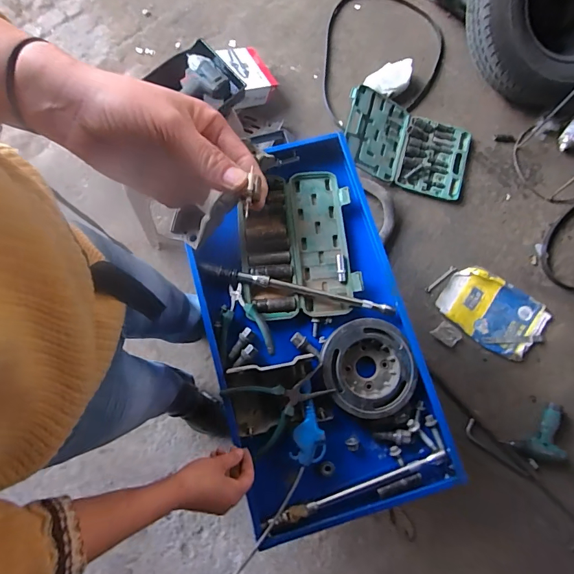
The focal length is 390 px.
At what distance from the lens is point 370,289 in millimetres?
712

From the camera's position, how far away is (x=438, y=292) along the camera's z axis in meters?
1.359

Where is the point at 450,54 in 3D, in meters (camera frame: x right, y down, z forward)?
(0.683, -0.969, 1.621)

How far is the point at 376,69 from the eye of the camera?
5.019 ft

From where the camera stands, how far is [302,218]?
0.765 metres

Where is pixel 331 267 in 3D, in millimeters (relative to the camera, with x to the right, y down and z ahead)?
(84, -36, 737)

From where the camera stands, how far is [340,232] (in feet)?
2.460

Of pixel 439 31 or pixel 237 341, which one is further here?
pixel 439 31

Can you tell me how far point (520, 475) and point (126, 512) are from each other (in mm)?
1233

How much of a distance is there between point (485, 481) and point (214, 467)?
1.092m

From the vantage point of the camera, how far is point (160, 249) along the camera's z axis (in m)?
1.399

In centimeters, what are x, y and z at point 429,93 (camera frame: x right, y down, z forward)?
(55.8, -75.9, 152.4)

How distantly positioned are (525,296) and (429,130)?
0.705 meters

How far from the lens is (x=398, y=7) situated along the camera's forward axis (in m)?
1.637

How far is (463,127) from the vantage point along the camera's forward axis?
1494 mm

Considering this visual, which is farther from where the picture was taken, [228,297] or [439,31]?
[439,31]

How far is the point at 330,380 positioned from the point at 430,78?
142.5 centimetres

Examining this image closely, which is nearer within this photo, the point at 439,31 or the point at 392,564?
the point at 392,564

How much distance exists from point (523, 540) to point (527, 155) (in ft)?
4.324

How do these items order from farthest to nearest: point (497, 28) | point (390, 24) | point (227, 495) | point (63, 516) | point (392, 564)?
point (390, 24), point (497, 28), point (392, 564), point (227, 495), point (63, 516)

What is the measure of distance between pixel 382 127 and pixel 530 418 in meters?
1.131

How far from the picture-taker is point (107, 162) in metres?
0.272

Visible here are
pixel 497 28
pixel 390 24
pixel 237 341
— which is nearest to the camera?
pixel 237 341
